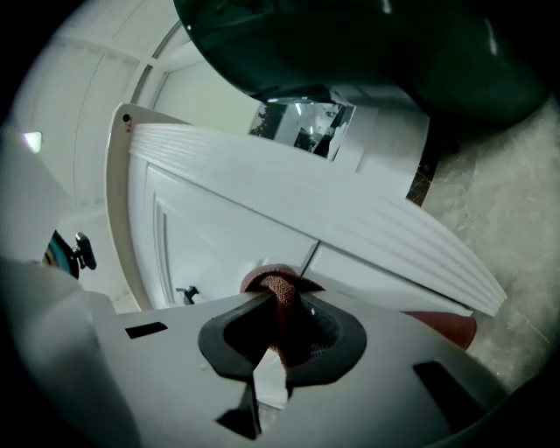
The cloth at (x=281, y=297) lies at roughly 9.4 centimeters from the camera.
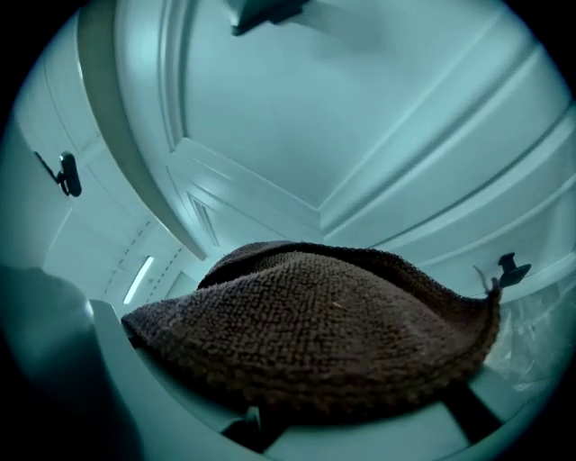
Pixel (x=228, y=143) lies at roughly 7.0 centimeters from the camera.
